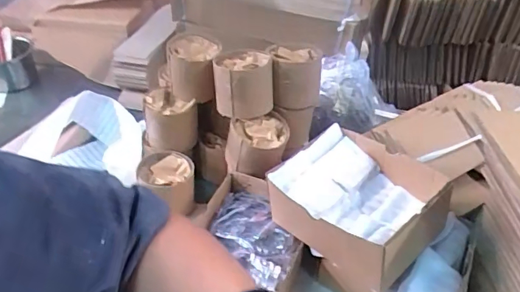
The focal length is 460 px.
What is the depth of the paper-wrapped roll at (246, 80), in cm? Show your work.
Endpoints: (243, 49), (243, 119)
Real size ≈ 11.5 cm
Size in pixels = 119 - 49 = 70 px
Depth = focal length * real size / size in pixels = 460 * 11.5 / 70 = 75.6 cm
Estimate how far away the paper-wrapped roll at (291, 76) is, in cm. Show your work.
Endpoints: (294, 44), (294, 110)
Real size ≈ 11.3 cm
Size in pixels = 110 - 44 = 66 px
Depth = focal length * real size / size in pixels = 460 * 11.3 / 66 = 78.8 cm
